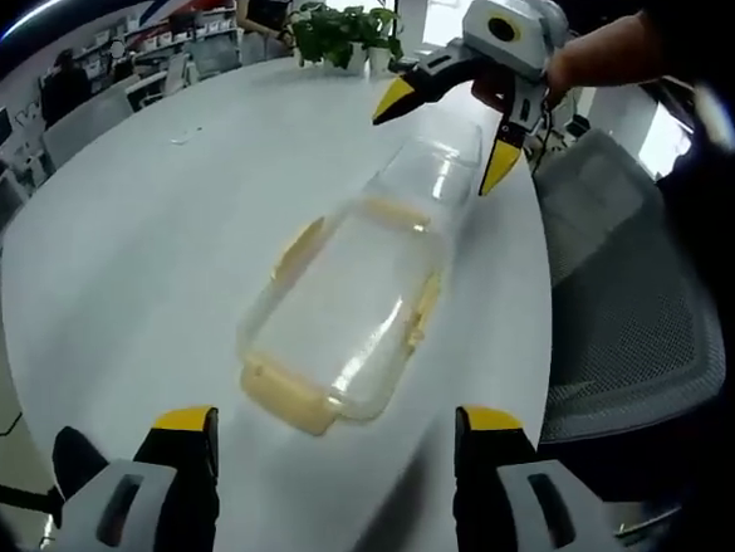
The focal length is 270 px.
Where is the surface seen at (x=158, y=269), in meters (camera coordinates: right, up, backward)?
(-0.189, 0.008, -0.188)

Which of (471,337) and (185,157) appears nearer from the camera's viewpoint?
(471,337)

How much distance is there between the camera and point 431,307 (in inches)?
7.80

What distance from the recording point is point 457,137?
16.87 inches

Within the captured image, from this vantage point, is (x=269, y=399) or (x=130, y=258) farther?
(x=130, y=258)

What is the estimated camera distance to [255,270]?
20.1 cm

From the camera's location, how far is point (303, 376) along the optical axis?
0.513 feet

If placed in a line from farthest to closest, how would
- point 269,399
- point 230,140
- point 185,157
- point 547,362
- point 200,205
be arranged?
point 230,140, point 185,157, point 200,205, point 547,362, point 269,399

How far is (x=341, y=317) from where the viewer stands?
0.185 meters

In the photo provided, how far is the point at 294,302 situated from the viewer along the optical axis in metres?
0.188

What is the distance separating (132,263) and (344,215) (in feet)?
0.734

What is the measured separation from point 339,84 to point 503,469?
79.8cm

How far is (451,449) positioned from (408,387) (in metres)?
0.052

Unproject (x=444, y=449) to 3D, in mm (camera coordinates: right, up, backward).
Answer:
(50, -108, -137)

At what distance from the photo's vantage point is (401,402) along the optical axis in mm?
154

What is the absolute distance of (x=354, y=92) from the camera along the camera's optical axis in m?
0.545

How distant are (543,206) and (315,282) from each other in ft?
1.342

